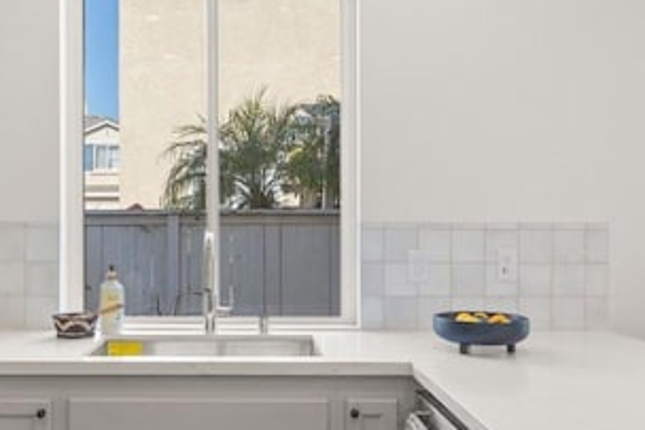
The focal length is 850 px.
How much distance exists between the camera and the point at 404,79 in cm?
295

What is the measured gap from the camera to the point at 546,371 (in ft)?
7.11

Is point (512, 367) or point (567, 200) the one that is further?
point (567, 200)

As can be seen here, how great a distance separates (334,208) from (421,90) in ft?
1.72

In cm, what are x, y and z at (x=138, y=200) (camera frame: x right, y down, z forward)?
(-67, -5, 305)

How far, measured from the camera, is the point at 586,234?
2.99 meters

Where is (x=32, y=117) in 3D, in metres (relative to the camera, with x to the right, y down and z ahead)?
(-1.00, -0.34, 2.87)

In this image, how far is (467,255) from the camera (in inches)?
116

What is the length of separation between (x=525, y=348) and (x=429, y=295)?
0.46m

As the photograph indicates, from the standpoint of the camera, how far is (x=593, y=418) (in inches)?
64.8

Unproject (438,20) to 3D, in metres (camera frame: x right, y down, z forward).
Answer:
(0.39, -0.67, 2.97)

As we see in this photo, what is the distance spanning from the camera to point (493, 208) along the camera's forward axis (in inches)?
117

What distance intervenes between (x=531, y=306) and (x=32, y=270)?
1.73 m

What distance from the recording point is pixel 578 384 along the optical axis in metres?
2.00

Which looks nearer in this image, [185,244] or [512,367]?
[512,367]

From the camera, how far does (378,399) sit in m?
2.35

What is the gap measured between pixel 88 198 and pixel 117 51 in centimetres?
55

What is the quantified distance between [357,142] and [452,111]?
1.13 ft

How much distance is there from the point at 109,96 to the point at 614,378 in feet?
6.39

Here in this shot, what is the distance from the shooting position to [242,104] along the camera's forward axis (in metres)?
3.09
